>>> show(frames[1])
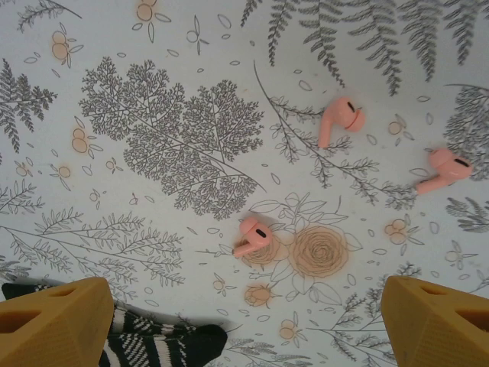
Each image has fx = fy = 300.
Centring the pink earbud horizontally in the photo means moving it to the left.
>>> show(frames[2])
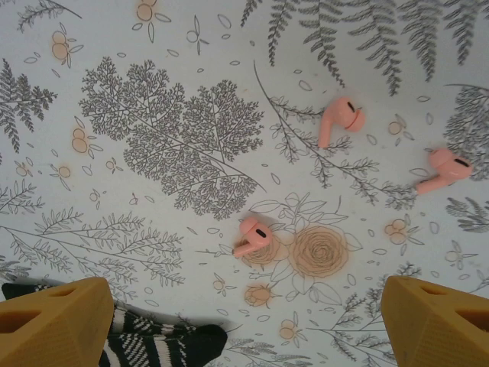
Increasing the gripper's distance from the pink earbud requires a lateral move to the left.
